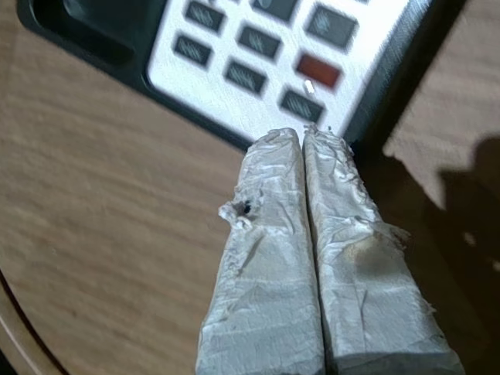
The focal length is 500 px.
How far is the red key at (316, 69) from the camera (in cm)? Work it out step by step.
Real size ≈ 1.3 cm
Opposite edges: (299, 61), (337, 80)
Apparent size = √((337 - 299)² + (80 - 61)²) = 42 px
Depth = focal length · real size / apparent size = 500 · 1.3 / 42 = 15.5 cm
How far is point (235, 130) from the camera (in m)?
0.166
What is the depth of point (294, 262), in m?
0.083
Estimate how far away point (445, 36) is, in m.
0.166
